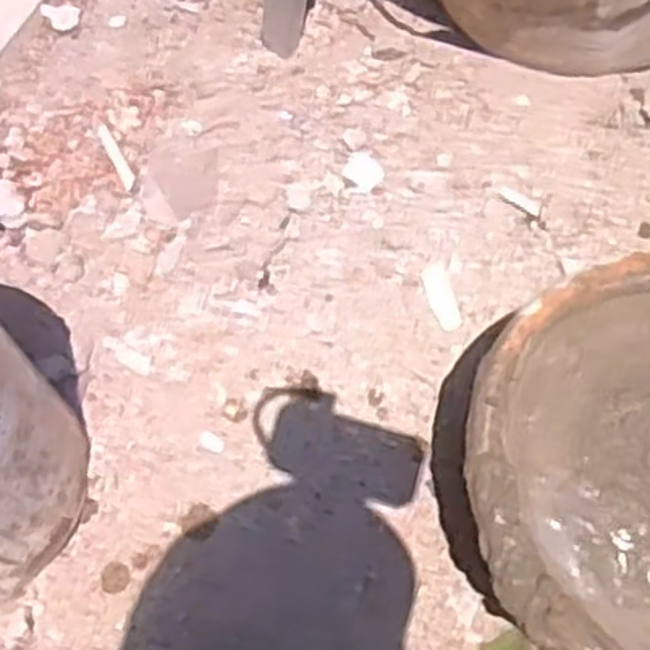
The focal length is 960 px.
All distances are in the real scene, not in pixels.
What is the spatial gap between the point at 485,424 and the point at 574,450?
0.154ft

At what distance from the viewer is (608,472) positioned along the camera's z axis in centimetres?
50.9

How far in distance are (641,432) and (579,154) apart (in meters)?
0.30

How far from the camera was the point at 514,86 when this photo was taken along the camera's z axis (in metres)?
0.78

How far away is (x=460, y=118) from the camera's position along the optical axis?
766 millimetres

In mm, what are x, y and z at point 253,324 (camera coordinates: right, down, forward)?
(-53, -1, 698)

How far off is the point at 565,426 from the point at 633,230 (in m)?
0.27

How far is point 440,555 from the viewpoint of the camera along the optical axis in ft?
2.09

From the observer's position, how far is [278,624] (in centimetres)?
60.7

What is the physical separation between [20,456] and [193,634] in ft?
0.51

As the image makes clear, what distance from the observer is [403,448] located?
2.148 ft

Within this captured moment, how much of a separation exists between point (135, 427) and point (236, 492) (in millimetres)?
91

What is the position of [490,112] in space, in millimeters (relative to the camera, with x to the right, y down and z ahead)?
(131, -170, 768)

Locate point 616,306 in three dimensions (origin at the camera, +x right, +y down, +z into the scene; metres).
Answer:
(0.161, -0.011, 0.544)

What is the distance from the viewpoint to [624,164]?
0.75 metres

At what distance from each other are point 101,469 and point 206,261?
174 millimetres

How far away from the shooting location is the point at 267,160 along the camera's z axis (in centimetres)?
75.1

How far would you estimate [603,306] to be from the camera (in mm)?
543
